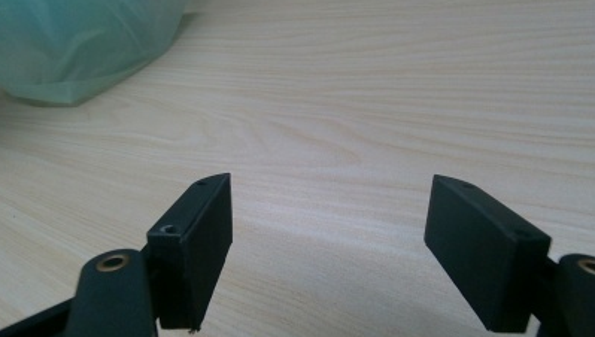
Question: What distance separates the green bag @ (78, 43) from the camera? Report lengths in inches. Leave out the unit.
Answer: 11

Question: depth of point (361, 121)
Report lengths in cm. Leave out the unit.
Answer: 19

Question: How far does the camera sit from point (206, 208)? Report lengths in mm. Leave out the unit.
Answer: 80

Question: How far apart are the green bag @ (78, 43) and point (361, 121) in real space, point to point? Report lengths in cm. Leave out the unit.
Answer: 25

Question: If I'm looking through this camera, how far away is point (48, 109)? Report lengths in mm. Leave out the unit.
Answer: 314

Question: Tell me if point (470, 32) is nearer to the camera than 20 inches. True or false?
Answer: True.

